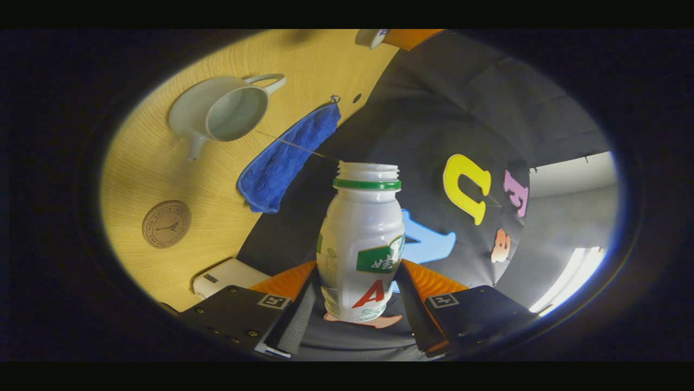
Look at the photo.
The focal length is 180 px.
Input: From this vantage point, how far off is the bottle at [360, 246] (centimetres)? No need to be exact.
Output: About 10 centimetres.
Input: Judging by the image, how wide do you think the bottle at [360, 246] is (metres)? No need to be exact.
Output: It's about 0.05 metres across.
